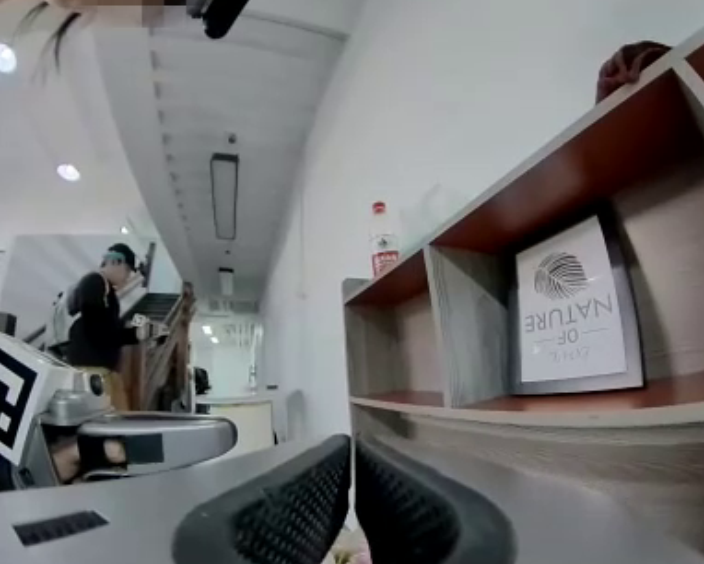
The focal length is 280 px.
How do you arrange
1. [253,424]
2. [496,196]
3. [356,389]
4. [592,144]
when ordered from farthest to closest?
[253,424], [356,389], [496,196], [592,144]

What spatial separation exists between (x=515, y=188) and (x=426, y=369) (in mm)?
393

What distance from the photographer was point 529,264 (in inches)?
12.84

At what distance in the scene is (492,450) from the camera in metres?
0.355

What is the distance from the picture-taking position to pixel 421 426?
52.0cm

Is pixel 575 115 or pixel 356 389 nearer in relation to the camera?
pixel 575 115

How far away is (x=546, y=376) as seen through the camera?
0.259m

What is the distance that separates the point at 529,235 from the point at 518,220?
55 mm

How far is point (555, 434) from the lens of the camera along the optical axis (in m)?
0.266

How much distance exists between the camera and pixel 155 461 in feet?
0.450

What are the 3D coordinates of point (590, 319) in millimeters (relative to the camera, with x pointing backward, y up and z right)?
(-232, -37, 243)

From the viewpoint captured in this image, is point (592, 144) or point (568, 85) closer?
point (592, 144)

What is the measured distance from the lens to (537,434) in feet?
0.951

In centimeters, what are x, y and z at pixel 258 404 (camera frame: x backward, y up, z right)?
(-123.9, -59.2, -45.0)

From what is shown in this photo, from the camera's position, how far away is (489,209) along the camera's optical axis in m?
0.276

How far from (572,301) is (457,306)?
5.24 inches

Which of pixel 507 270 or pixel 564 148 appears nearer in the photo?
pixel 564 148

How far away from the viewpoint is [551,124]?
31.9 centimetres

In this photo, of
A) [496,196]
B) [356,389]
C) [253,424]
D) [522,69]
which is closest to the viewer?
[496,196]

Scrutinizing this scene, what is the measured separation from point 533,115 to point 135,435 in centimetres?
58.3

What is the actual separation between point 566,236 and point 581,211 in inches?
1.39

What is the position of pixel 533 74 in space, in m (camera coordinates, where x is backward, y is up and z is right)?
(-0.338, 0.330, 0.286)

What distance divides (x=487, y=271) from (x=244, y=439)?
51.99 inches
